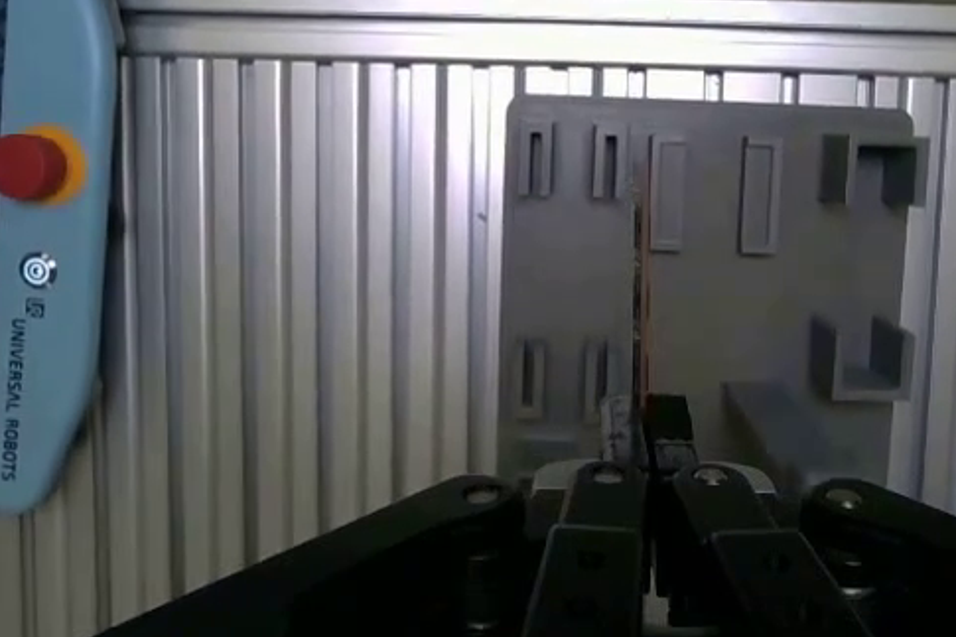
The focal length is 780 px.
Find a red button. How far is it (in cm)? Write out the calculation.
Pixel: (28, 166)
Opposite edges: (25, 135), (25, 200)
Size in pixels = 200 − 135 = 65 px
Actual size ≈ 2.8 cm
Depth = focal length × actual size ÷ size in pixels = 780 × 2.8 ÷ 65 = 33.6 cm
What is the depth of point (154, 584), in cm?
41.4
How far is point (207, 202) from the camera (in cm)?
40.0
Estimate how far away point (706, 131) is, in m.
0.39
